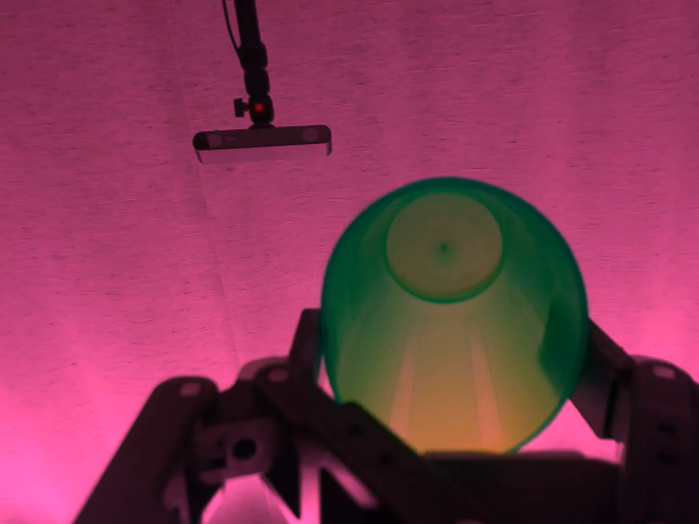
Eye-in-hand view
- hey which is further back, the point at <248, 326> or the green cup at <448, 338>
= point at <248, 326>
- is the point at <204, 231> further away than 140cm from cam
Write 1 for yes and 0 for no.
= 0
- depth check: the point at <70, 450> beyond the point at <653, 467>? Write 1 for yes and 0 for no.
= 1
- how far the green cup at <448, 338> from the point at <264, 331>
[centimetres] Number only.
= 90.7
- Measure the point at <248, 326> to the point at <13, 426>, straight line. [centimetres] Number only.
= 52.7
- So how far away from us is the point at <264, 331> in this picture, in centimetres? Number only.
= 104.6
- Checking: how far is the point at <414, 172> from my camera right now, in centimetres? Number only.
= 99.4
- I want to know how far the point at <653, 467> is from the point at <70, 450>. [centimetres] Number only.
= 124.5
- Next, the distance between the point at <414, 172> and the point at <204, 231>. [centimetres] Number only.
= 40.2
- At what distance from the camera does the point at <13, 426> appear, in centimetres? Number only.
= 106.3
